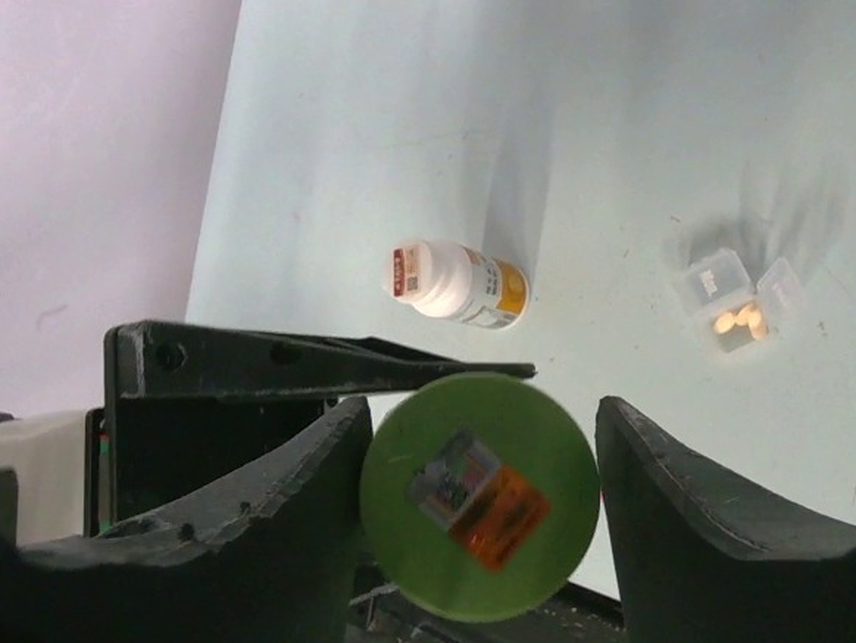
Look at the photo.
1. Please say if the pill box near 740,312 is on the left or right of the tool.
Right.
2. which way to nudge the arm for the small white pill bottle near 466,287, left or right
Left.
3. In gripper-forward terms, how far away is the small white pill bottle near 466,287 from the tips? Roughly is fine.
0.19 m.
